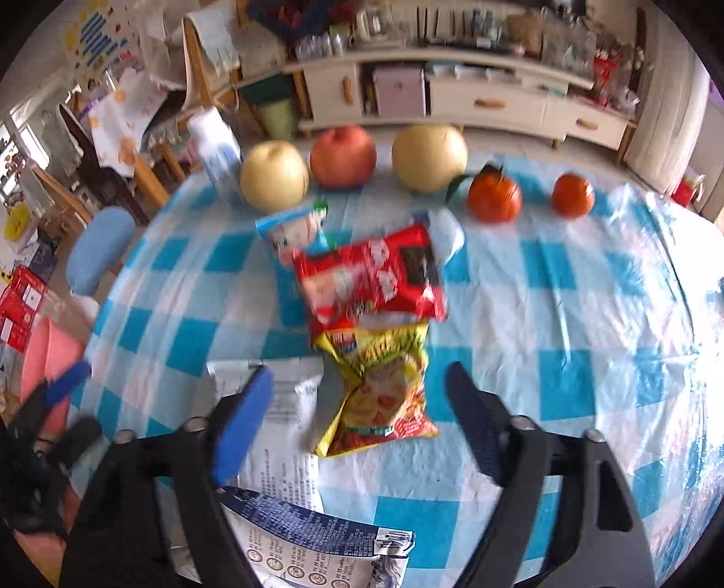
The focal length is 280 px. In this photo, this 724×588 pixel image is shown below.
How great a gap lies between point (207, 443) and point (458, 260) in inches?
8.98

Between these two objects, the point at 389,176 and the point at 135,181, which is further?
the point at 135,181

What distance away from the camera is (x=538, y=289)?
8.09 inches

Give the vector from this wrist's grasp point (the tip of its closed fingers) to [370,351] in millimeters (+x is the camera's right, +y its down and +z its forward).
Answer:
(7, 0, 47)

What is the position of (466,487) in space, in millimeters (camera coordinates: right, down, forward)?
(73, 129, 142)

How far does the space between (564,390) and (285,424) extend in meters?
0.204

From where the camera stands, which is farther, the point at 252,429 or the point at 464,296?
the point at 464,296

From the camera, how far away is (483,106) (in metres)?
0.927

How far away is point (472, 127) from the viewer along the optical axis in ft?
3.755

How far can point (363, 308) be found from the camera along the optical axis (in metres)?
0.194

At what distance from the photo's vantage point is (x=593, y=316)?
18.1 cm

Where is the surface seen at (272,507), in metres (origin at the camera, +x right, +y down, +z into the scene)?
(-0.049, 0.122, 0.119)

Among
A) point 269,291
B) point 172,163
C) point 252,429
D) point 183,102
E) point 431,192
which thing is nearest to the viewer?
point 252,429

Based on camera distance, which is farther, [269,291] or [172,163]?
[172,163]

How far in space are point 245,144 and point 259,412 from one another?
1.739 meters

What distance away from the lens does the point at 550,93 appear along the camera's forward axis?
759 mm

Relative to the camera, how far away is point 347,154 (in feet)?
0.866

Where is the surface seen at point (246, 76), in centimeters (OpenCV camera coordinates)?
(-58.1, -114.0, 102.2)

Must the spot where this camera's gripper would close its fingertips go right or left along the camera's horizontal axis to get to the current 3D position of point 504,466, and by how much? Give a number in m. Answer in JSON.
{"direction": "right", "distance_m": 0.040}

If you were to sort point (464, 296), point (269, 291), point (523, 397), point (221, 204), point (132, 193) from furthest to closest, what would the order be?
point (132, 193) → point (221, 204) → point (269, 291) → point (464, 296) → point (523, 397)

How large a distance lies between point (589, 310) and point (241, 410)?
0.884ft

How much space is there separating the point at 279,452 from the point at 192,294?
19.9cm

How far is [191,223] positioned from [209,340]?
0.670ft

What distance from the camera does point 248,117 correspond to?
1262 mm

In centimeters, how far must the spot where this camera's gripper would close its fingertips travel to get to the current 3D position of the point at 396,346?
5.4

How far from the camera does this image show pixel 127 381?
0.717 feet

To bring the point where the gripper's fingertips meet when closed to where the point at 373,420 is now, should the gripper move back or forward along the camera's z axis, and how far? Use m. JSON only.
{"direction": "forward", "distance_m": 0.025}
